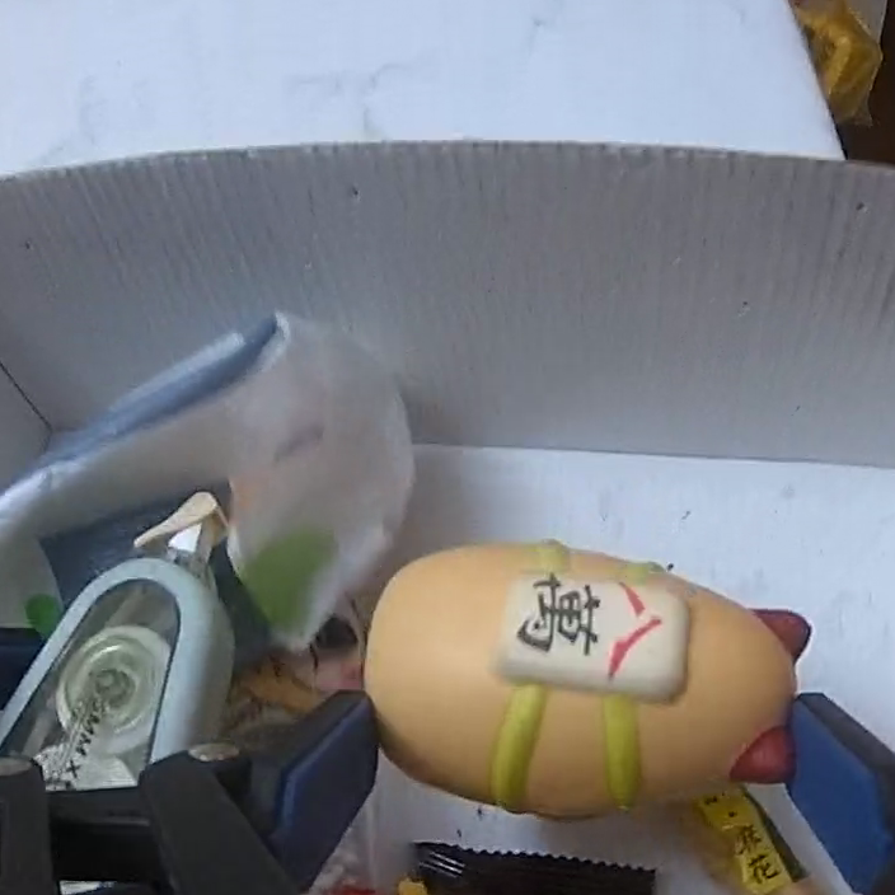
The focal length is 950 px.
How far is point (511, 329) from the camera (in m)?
0.23
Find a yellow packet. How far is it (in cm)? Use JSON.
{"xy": [750, 856], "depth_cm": 19.6}
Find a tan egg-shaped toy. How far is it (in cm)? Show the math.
Position in the image: (567, 678)
Endpoints: (366, 650), (786, 718)
Apparent span = sqrt((786 - 366)^2 + (718 - 650)^2) = 425 px
Real span: about 6.4 cm
Distance from the camera = focal length * real span / apparent span = 950 * 6.4 / 425 = 14.3 cm
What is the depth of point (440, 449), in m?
0.27
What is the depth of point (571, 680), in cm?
13.0
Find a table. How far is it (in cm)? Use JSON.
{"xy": [224, 42], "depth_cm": 39.5}
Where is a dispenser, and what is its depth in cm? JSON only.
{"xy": [122, 678], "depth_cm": 16.2}
